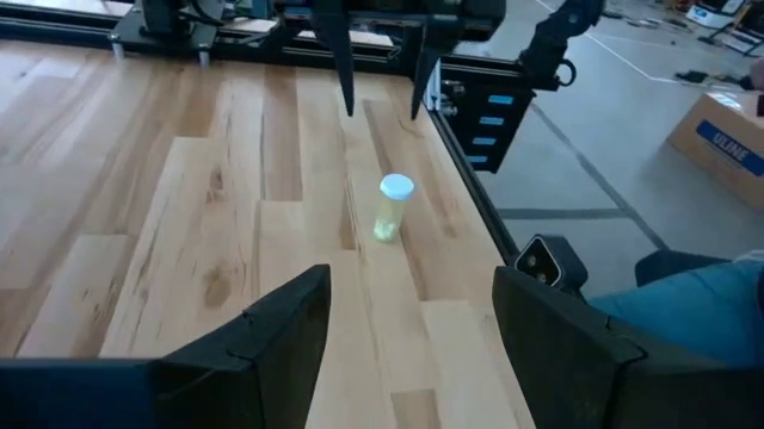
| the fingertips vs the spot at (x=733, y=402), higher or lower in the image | higher |
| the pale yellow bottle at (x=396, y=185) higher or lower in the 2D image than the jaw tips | higher |
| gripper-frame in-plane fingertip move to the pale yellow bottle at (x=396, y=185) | left by 1 mm, then down by 31 mm |
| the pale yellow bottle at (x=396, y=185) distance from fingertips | 227 mm |
